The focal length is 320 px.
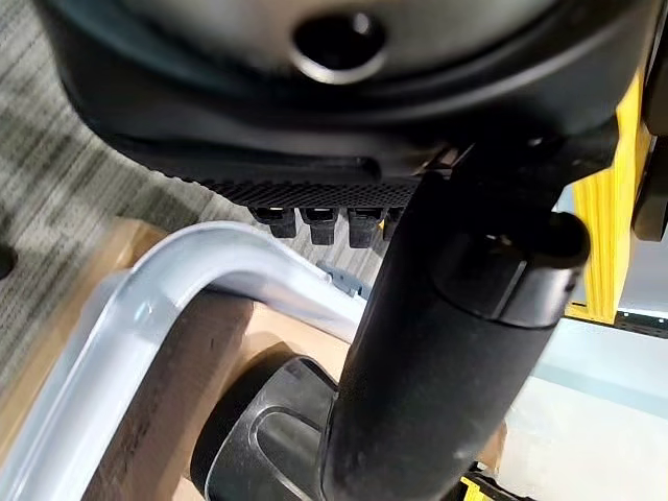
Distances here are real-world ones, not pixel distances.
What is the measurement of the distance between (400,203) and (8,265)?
0.61 m

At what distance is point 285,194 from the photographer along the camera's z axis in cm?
9.3

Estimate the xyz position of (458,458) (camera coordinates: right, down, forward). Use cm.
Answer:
(2.6, 4.5, 7.4)

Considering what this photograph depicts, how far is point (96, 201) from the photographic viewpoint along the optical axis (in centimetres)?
50.1

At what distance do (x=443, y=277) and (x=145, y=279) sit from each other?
133 millimetres

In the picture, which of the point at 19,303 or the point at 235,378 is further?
the point at 19,303

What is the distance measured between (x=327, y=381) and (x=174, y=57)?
0.996ft

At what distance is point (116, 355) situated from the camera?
0.14m

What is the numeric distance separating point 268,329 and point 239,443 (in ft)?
0.30

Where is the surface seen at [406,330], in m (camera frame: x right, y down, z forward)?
(0.012, 0.013, 0.066)

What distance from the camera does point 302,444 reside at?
300mm

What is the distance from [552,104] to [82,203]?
63.3 cm

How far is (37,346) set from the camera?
1.569 ft

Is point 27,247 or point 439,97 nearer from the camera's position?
point 439,97

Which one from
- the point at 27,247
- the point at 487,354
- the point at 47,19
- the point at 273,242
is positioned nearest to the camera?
the point at 47,19

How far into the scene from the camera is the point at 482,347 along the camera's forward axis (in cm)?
6.2

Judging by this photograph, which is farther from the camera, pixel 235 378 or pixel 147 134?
pixel 235 378

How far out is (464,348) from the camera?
0.06 m

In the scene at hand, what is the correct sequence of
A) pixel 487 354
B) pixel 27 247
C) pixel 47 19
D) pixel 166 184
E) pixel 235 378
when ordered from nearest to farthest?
pixel 47 19 → pixel 487 354 → pixel 235 378 → pixel 27 247 → pixel 166 184

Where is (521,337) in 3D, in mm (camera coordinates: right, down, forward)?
(33, 14, 61)

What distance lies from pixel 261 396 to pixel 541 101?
27.1 centimetres

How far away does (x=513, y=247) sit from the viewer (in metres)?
0.06

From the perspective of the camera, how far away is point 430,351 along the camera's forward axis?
65mm
